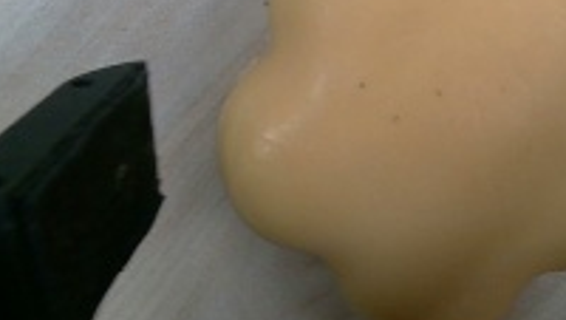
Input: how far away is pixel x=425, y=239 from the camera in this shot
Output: The camera is separated from pixel x=425, y=239 by 3.3in.
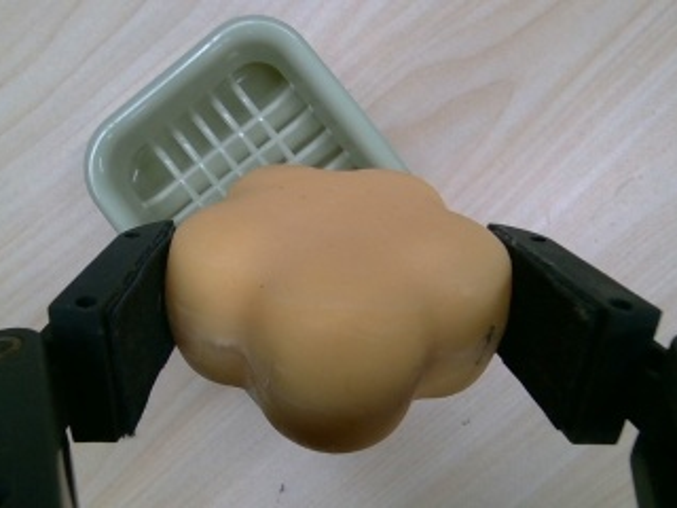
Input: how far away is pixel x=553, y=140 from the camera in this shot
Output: The camera is separated from pixel x=553, y=140 by 7.2in.
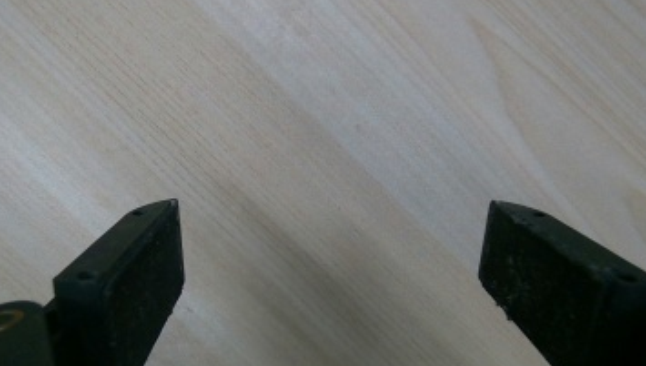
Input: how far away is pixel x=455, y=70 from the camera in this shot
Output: The camera is separated from pixel x=455, y=70 by 7.2in.
